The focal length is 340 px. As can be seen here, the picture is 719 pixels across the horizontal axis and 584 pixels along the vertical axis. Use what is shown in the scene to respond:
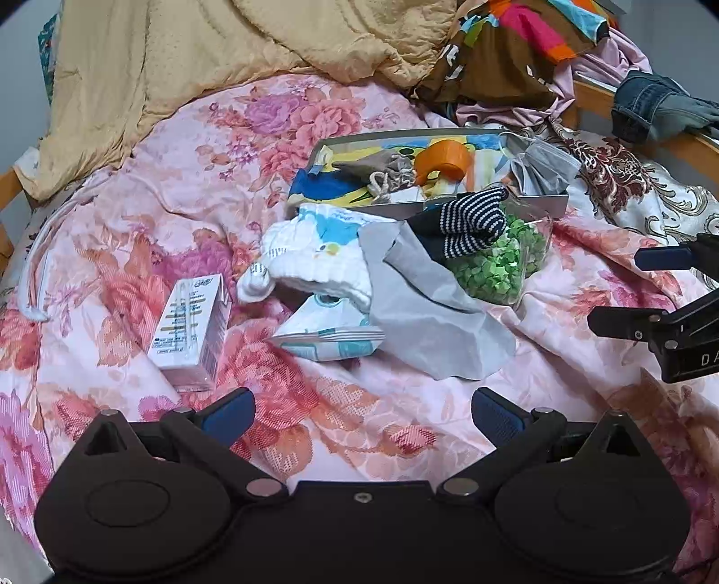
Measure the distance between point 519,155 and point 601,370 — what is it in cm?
31.9

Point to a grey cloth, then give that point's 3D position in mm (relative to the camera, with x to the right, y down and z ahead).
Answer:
(427, 310), at (49, 0, 254)

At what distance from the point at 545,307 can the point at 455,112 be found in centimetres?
52.0

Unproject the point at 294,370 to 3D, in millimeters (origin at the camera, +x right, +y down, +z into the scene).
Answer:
(-49, 42, 229)

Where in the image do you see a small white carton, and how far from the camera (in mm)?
[193, 333], 244 mm

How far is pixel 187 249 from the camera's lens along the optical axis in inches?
14.14

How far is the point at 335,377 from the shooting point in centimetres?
21.4

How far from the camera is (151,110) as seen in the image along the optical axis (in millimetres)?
531

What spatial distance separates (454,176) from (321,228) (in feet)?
0.704

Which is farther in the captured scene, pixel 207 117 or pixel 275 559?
pixel 207 117

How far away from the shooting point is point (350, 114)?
0.611 metres

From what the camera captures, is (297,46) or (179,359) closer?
(179,359)

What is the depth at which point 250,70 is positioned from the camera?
1.865 ft

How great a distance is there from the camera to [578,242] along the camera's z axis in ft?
1.180

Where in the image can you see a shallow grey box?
(539, 205)

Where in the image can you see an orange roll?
(443, 157)

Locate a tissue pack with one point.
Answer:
(328,333)

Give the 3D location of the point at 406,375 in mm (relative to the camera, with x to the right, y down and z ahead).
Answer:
(33, 51, 258)

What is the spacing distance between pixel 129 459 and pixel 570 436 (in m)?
0.111

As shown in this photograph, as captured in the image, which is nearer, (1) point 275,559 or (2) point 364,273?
(1) point 275,559

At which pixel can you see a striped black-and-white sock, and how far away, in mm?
(472, 220), 259 mm

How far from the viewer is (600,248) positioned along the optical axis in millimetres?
324

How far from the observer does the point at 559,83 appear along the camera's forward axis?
468mm
